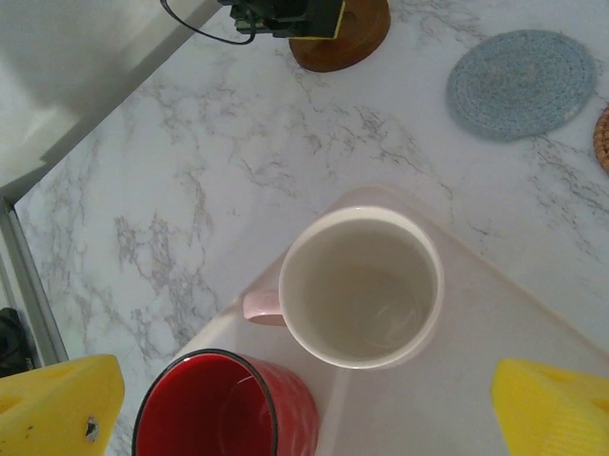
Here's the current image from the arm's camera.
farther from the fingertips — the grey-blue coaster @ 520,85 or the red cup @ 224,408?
grey-blue coaster
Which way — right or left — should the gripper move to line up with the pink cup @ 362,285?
right
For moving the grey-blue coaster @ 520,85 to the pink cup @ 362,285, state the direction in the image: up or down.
down
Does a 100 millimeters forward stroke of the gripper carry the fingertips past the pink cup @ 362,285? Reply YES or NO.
NO.
